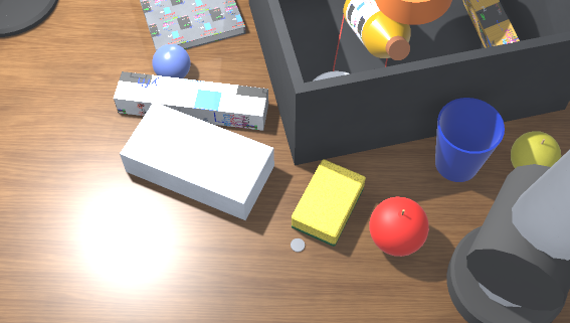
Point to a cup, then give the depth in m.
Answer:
(468, 134), 1.049 m

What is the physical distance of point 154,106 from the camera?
1.052 meters

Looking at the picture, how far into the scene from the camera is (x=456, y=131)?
104.9 centimetres

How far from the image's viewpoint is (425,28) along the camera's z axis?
1.179 meters

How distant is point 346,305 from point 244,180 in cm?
20.1

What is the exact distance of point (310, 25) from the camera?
118.2 cm

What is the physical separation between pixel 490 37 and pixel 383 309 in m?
0.403

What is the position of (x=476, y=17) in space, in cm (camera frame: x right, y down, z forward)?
(27.6, -20.8, 111.3)

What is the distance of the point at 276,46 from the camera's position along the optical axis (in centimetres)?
99.3

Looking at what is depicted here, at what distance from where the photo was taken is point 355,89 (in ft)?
3.070

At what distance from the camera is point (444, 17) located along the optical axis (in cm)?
119.0

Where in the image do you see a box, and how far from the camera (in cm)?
[194,99], 107.2 cm

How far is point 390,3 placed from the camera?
3.315 feet

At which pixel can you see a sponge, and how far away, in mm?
[328,202], 997 mm

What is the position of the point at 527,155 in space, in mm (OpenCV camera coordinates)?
(316, -8, 1009)
